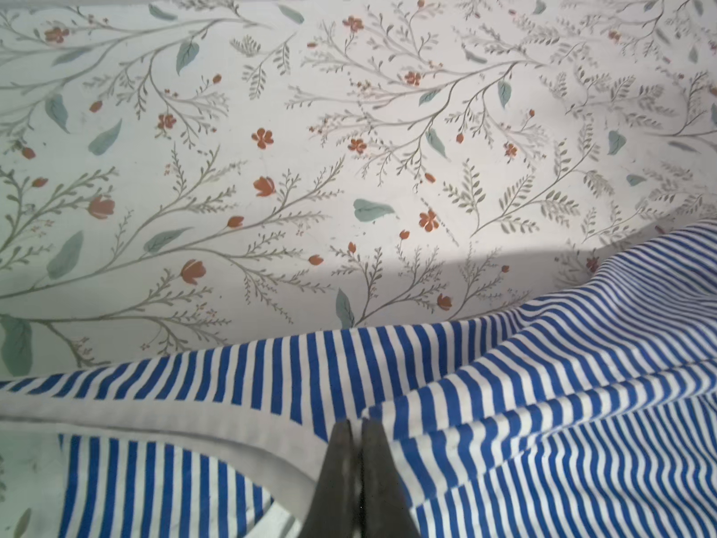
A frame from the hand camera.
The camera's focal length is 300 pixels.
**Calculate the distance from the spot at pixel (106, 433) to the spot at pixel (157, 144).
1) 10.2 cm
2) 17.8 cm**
2

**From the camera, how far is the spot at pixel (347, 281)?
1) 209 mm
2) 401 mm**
1

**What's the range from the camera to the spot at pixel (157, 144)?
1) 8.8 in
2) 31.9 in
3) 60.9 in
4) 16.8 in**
1

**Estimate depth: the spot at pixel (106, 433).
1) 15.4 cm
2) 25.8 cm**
1

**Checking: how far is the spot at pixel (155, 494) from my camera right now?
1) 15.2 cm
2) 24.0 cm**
1

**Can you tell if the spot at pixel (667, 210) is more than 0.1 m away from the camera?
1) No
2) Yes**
2

